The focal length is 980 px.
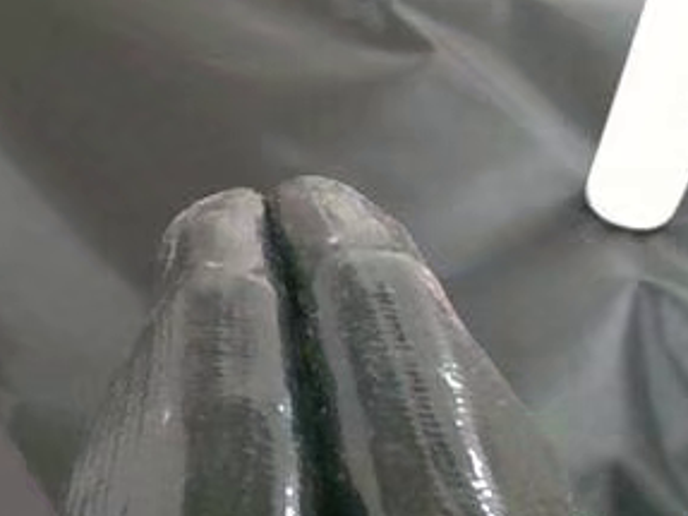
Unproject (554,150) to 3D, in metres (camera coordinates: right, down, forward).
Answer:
(0.065, -0.035, 0.319)

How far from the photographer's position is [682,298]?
28.1cm

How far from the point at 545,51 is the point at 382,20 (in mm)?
58

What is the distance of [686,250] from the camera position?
11.52 inches

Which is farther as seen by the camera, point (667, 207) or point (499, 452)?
point (667, 207)

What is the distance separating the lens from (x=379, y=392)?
0.215ft

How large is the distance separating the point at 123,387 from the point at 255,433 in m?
0.013

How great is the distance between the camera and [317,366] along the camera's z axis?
70mm

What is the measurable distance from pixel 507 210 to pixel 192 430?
247 mm

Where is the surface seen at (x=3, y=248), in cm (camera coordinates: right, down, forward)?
(-9.4, -0.2, 26.0)

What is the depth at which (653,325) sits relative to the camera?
0.899 feet

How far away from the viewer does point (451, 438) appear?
6.3cm

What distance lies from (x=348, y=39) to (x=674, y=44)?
129 mm

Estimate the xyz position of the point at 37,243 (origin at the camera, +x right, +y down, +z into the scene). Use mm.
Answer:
(-85, -4, 263)

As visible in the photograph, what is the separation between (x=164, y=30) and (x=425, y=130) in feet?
0.333

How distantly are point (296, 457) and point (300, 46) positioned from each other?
297mm

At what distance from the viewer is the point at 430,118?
1.074 feet

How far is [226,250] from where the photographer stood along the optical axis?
76mm

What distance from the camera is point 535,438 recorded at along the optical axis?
0.221 feet
